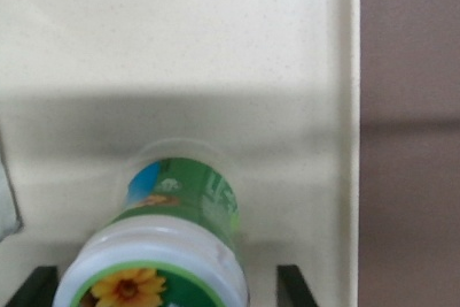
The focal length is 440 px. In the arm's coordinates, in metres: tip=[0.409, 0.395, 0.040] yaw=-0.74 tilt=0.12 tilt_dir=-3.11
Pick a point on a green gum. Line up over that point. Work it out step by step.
Green gum: pixel (163, 298)
Spot straight below the gripper: (171, 275)
Error right in the image ≈ 0.004 m
Error up in the image ≈ 0.015 m (as if seen from straight overhead; perspective puts the point's pixel below the landing spot)
Image right, in the arm's axes = (cos(yaw), sin(yaw)) = (cos(-0.74), sin(-0.74)) = (0.738, -0.674)
Image up, in the arm's axes = (-sin(yaw), cos(yaw)) = (0.674, 0.738)
Move = error right × image right + error up × image up = 0.004 × (0.738, -0.674) + 0.015 × (0.674, 0.738) = (0.013, 0.008) m
New position = tip + move = (0.409, 0.395) + (0.013, 0.008) = (0.422, 0.403) m
Distance to move = √(0.013² + 0.008²) = 0.015 m
Lined up before the move (within 0.02 m)? 0.015 < 0.02, so yes
